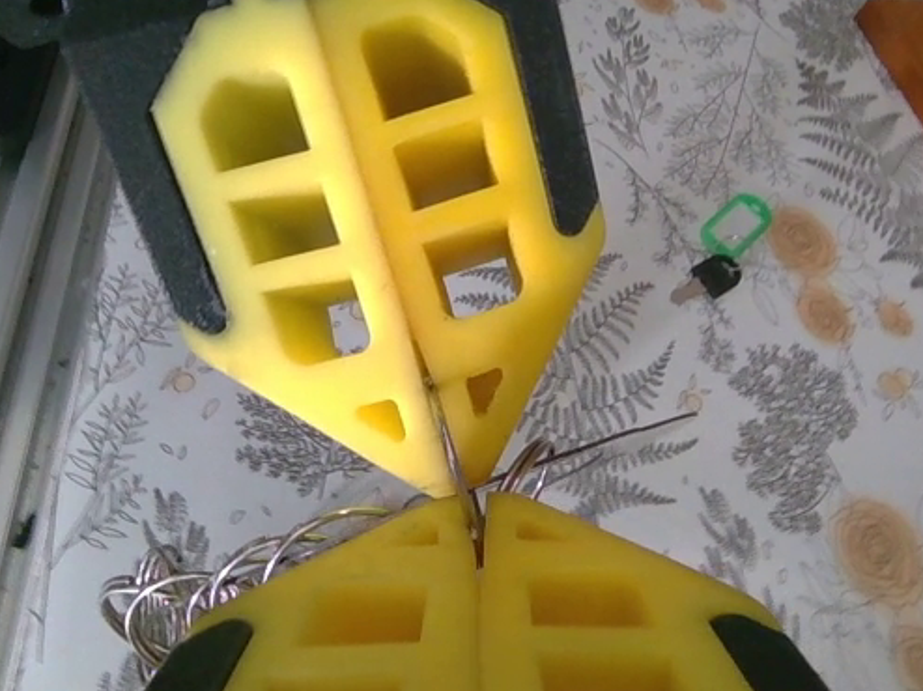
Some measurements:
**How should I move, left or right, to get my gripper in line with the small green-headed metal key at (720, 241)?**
Right, I think.

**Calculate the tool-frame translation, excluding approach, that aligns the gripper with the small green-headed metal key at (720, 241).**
It's 4.8 in right and 2.8 in down.

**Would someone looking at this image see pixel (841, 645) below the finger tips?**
Yes.

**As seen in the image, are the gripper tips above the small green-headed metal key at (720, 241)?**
No.

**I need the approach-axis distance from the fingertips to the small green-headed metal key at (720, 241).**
That'd be 9.9 in.

